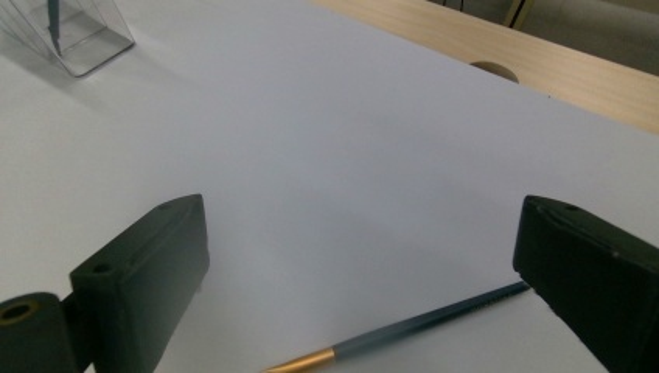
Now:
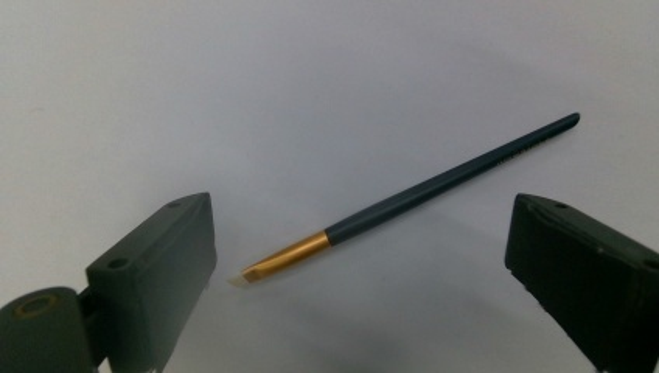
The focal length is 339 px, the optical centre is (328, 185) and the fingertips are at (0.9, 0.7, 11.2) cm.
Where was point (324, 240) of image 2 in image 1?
[330, 355]
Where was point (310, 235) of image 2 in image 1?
[318, 350]
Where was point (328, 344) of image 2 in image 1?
out of view
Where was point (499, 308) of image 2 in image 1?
out of view
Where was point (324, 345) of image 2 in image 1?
out of view
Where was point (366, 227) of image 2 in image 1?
[367, 348]
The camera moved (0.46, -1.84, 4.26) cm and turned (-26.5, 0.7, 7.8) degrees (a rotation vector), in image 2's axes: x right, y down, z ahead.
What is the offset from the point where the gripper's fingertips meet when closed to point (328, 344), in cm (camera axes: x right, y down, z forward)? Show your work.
Same point in image 1: out of view, so can't triangulate
Estimated depth ≈ 13.1 cm
Right of the camera = (x − centre x) × depth ÷ focal length = (328 − 328) × 13.1 ÷ 339 = 0.0 cm
Down from the camera = (y − centre y) × depth ÷ focal length = (344 − 185) × 13.1 ÷ 339 = 6.1 cm
From the fingertips = (right, down, depth) − fingertips = (0.0, 6.1, 13.1) − (0.9, 0.7, 11.2) = (-0.9, 5.4, 1.9) cm
Between the fingers? no
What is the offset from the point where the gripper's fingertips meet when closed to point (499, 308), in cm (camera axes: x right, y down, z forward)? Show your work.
Same point in image 1: out of view, so can't triangulate
Estimated depth ≈ 12.9 cm
Right of the camera = (x − centre x) × depth ÷ focal length = (499 − 328) × 12.9 ÷ 339 = 6.5 cm
Down from the camera = (y − centre y) × depth ÷ focal length = (308 − 185) × 12.9 ÷ 339 = 4.7 cm
From the fingertips = (right, down, depth) − fingertips = (6.5, 4.7, 12.9) − (0.9, 0.7, 11.2) = (5.6, 4.0, 1.7) cm
Between the fingers? no
